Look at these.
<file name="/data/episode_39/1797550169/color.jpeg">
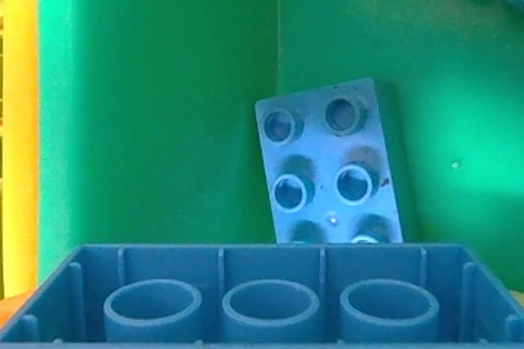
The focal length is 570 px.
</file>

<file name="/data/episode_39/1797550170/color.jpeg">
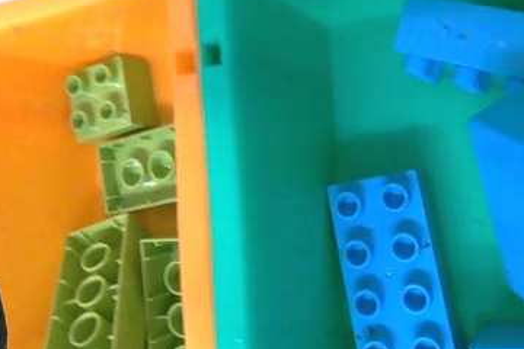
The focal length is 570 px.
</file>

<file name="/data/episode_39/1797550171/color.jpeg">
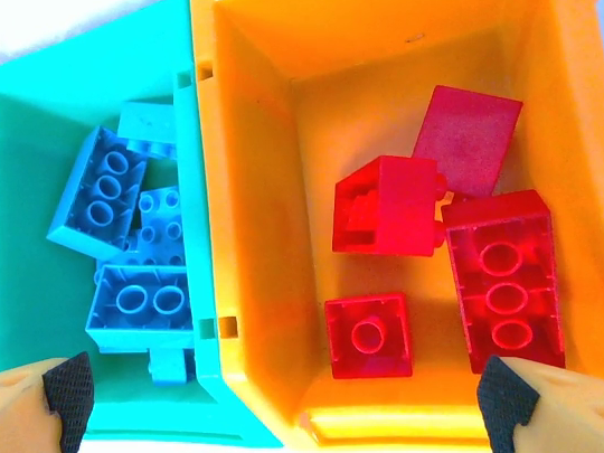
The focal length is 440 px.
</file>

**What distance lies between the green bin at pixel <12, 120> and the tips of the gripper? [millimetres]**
roughly 193 mm

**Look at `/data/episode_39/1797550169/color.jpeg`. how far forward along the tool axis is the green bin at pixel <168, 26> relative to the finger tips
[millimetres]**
roughly 53 mm

